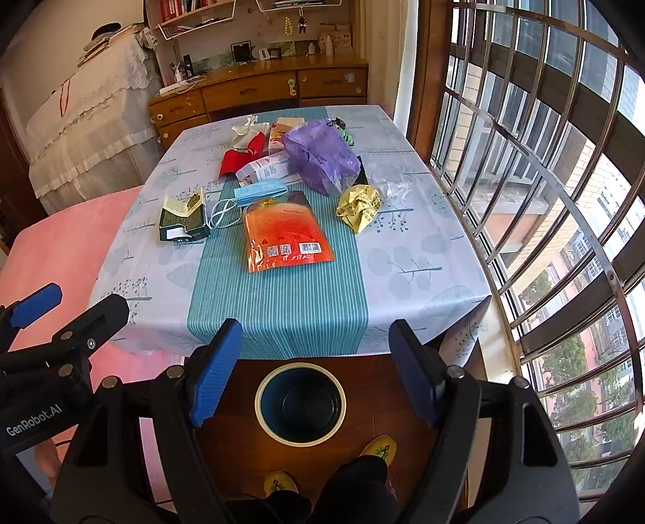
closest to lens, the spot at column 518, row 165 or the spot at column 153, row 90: The spot at column 518, row 165
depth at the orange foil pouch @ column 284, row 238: 32.2 cm
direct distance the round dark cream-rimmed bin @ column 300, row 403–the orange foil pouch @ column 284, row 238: 70.5 cm
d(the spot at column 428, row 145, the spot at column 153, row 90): 159.5 cm
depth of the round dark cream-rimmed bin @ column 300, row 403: 76.3 cm
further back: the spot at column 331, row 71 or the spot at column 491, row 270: The spot at column 331, row 71
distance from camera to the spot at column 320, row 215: 38.3 cm
